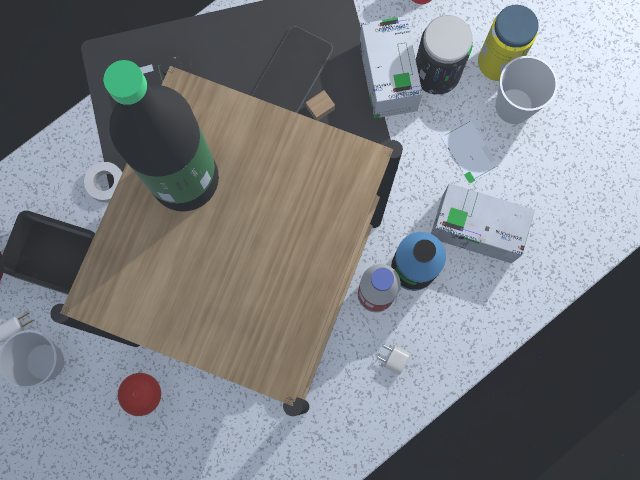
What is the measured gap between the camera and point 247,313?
956mm

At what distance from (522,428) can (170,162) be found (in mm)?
1612

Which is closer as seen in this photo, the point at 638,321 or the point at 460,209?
the point at 460,209

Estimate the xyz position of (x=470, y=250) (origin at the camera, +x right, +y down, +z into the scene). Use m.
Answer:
(0.227, 0.016, 1.358)

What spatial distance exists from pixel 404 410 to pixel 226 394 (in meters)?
0.263

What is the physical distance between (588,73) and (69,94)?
143.3cm

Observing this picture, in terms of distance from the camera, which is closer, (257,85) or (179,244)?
(179,244)

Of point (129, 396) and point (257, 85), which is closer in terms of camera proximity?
point (129, 396)

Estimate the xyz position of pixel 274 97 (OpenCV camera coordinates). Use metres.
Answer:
(-0.071, -0.222, 1.399)

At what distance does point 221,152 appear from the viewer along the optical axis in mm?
988

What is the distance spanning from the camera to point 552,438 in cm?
218.1

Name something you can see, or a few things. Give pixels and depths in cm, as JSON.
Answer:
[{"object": "card", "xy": [470, 152], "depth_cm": 138.8}]

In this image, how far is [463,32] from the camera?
1.277 meters

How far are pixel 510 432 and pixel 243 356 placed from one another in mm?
1395

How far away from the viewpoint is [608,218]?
136.9 cm

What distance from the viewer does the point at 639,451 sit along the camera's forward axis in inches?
85.59

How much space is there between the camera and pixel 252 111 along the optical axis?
39.24 inches

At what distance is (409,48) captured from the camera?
4.387 feet
